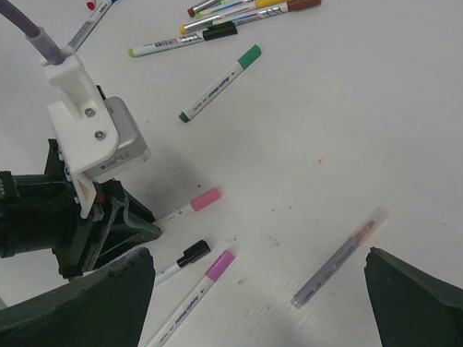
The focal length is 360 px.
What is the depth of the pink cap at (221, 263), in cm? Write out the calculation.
True size ≈ 3.1 cm
Edge pixels: (209, 278), (231, 253)
Size in pixels = √((231 − 209)² + (278 − 253)²) = 33 px
Depth = focal length × true size ÷ size in pixels = 360 × 3.1 ÷ 33 = 33.8 cm
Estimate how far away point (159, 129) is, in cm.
41.5
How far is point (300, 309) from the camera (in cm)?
32.5
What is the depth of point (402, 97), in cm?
36.8
